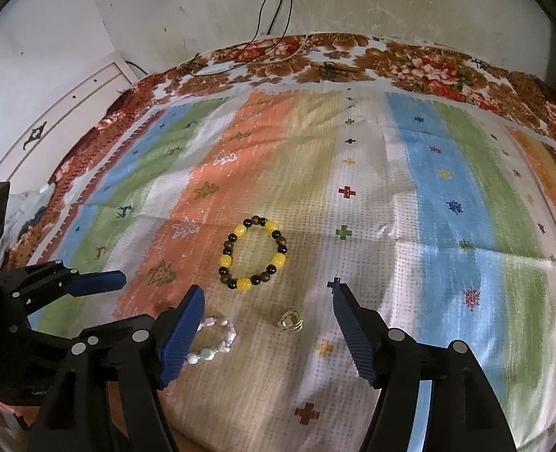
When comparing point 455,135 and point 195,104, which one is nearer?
point 455,135

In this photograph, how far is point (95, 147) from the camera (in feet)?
1.87

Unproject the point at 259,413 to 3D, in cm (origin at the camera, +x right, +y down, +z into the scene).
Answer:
(-1.4, 15.2, 14.5)

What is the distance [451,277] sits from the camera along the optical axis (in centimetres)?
17.9

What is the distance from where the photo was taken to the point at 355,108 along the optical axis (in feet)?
1.29

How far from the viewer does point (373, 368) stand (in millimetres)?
63

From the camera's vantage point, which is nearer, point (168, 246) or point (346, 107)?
point (168, 246)

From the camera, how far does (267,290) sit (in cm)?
21.5

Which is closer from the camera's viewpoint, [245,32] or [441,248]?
[441,248]

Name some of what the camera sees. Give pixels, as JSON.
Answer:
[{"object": "pastel bead bracelet", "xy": [216, 337]}, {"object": "yellow-and-black bead bracelet", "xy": [252, 253]}, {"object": "gold ring", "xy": [291, 321]}]

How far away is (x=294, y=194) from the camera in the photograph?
280mm

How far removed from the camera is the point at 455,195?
0.23 metres

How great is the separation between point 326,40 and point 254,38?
0.29 metres

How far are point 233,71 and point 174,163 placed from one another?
494 millimetres

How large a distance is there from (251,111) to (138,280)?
15.05 inches

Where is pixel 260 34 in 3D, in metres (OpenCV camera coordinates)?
(-0.062, -0.751, 0.684)

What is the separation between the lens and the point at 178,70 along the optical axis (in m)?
0.78

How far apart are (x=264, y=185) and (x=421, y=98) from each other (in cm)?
43.9
